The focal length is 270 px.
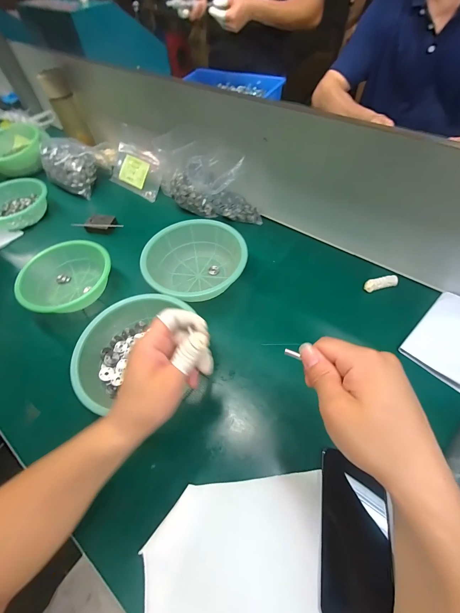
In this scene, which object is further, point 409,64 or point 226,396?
point 409,64

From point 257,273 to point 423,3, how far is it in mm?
897

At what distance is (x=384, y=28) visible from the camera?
0.79 meters

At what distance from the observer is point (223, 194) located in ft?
2.07

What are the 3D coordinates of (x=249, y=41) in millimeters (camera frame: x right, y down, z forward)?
(70, -938, 948)

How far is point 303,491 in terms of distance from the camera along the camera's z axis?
0.32m

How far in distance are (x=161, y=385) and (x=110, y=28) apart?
3.478 ft

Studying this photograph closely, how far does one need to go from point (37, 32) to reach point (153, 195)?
78.7 centimetres

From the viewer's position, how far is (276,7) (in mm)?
830

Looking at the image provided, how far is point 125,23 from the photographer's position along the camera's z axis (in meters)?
0.80

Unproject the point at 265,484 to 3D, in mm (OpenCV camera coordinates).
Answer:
(44, 219, 329)

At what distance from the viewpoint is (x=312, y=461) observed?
34.6 centimetres

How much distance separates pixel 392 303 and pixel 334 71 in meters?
0.86

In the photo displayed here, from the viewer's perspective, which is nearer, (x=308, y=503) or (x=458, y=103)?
(x=308, y=503)

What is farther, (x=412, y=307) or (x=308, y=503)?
(x=412, y=307)

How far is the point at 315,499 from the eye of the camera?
0.32 m

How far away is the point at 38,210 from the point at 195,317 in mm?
628

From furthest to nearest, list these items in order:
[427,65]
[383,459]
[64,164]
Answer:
1. [427,65]
2. [64,164]
3. [383,459]

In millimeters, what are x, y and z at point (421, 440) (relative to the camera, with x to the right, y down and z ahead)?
(129, 90, 181)

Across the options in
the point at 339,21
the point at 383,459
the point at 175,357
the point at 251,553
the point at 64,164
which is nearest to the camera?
the point at 383,459

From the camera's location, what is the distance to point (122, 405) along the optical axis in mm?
255

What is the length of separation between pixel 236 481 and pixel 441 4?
1200 mm

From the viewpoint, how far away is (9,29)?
0.84m
